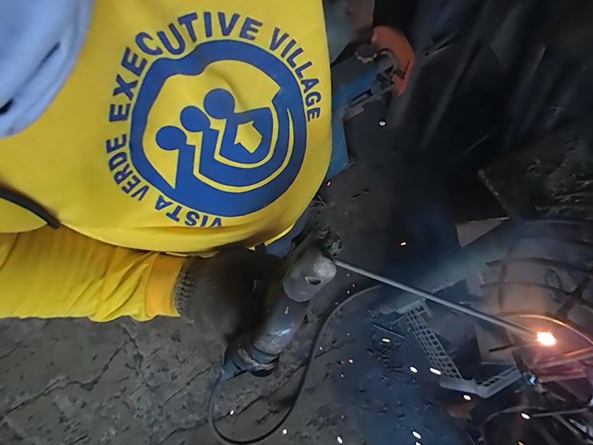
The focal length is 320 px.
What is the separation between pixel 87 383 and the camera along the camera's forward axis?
1.078m

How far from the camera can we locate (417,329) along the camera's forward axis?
3.387 ft

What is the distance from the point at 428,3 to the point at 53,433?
69.49 inches

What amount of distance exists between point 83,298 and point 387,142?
1.314 metres

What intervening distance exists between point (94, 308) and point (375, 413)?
1.007 m

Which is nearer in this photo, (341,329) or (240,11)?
(240,11)

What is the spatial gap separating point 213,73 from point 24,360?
1.385 m

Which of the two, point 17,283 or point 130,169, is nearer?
point 130,169

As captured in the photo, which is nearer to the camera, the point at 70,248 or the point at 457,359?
the point at 70,248

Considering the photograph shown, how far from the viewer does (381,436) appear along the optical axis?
1.018 meters

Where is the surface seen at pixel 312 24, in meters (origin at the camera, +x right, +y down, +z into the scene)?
(0.010, -0.130, 0.213)

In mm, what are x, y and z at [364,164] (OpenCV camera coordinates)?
(294, -253, 1408)

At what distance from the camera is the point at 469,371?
878 mm

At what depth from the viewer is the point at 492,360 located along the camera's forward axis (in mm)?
856

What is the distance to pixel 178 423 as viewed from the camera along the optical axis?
1035 mm

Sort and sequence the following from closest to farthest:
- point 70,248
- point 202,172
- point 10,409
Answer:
point 202,172 → point 70,248 → point 10,409

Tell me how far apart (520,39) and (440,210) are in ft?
1.991

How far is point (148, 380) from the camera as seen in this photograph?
1.079 metres

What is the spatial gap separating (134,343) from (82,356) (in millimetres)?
174

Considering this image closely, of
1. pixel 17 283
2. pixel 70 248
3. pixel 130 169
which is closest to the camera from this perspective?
pixel 130 169

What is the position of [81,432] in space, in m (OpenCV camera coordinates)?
(-0.677, 0.662, 1.023)

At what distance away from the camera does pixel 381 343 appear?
43.34 inches

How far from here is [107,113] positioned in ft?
0.578
